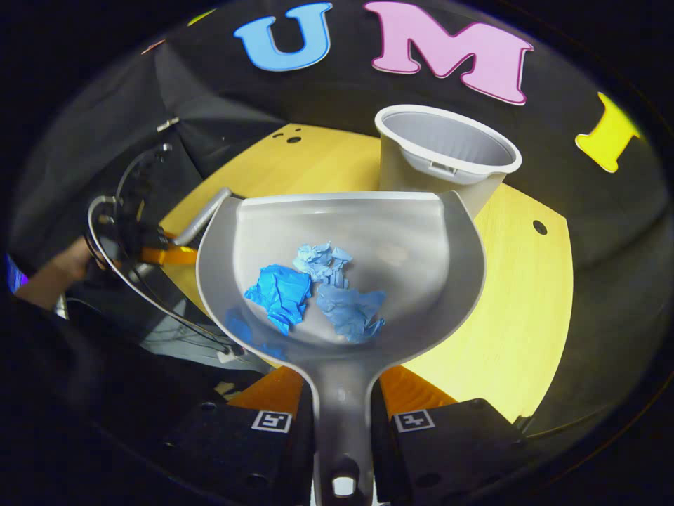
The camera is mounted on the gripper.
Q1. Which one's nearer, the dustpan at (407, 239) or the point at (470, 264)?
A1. the point at (470, 264)

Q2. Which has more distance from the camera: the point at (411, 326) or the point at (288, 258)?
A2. the point at (288, 258)

